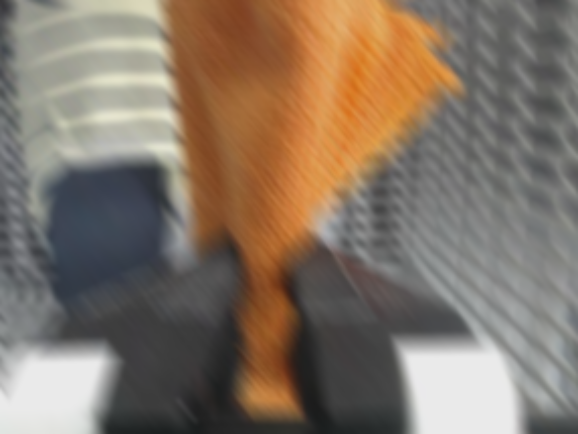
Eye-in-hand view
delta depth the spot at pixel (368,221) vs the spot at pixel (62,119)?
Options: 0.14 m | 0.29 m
0.14 m
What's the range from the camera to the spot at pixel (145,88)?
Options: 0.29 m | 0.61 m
0.29 m
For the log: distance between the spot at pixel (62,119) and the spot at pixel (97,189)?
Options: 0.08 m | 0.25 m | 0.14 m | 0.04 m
0.04 m
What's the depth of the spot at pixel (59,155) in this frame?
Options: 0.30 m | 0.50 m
0.30 m
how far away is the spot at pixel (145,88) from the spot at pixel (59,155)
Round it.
0.06 m
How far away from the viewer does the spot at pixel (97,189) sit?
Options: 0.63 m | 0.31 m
0.31 m
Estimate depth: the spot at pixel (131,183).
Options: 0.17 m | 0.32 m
0.32 m
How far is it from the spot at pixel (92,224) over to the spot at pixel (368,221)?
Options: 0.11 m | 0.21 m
0.21 m
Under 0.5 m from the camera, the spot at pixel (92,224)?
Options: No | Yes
Yes
